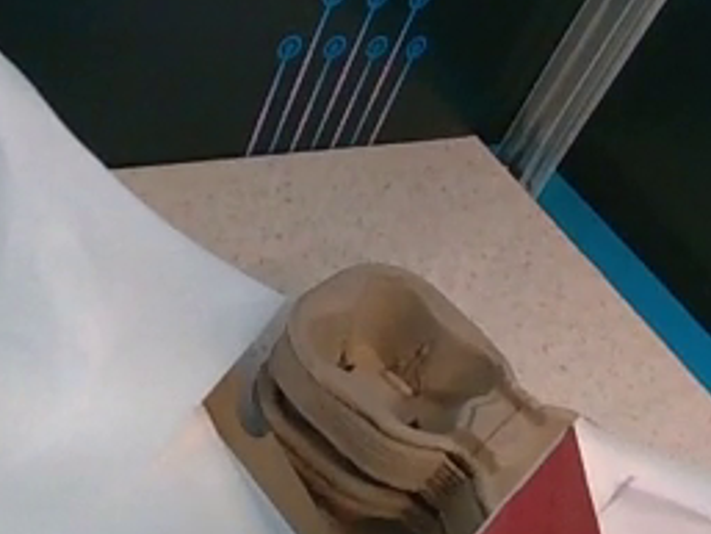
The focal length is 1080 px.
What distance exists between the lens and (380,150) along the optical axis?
81.2 cm

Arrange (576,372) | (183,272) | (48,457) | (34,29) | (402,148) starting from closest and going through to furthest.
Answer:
(48,457), (183,272), (34,29), (576,372), (402,148)

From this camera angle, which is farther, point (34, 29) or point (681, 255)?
point (681, 255)

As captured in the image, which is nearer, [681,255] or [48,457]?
[48,457]

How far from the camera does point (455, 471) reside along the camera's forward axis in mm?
476

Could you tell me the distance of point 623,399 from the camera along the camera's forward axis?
0.707m

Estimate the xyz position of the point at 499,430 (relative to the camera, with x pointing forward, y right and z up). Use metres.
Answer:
(0.494, 0.067, -0.076)

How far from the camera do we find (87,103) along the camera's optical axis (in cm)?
62.8

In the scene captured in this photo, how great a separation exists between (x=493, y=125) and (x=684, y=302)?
211 millimetres

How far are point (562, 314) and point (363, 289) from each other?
0.262 meters

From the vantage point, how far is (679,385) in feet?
2.449

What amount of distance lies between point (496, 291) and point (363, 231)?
100mm

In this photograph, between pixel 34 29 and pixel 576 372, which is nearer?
pixel 34 29

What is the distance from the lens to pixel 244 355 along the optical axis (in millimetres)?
523

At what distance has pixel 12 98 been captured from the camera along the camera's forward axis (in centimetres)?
52.5

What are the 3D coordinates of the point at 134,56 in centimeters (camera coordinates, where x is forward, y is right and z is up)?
(62.4, -12.4, 11.7)

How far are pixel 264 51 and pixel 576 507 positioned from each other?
497mm

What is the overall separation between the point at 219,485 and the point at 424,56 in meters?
0.398

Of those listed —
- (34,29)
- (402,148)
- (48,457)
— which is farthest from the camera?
(402,148)

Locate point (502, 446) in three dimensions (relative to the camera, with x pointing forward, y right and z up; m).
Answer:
(0.489, 0.068, -0.083)

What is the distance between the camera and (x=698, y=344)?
0.817 metres

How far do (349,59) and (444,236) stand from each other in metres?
0.137

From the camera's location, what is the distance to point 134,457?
0.478m
